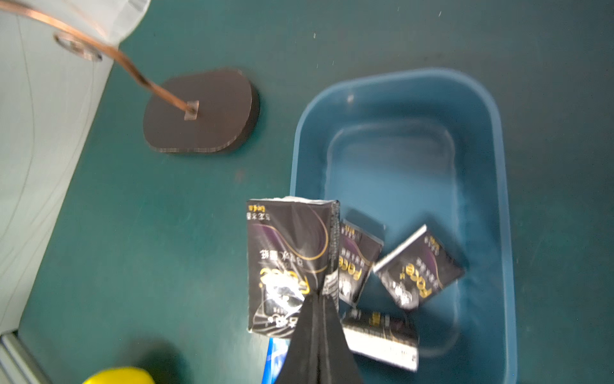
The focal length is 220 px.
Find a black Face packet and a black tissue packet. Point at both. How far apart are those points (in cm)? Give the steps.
Black Face packet: pixel (419, 269), depth ≈ 19.1 cm
Black tissue packet: pixel (380, 336), depth ≈ 17.5 cm
Gap across the image ≈ 6.0 cm
Depth gap = 19.1 − 17.5 = 1.6 cm
Distance = √(gap across the image² + depth gap²) = √(6.0² + 1.6²) = 6.2 cm
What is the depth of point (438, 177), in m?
0.221
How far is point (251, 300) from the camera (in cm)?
10.2
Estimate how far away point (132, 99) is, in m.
0.436
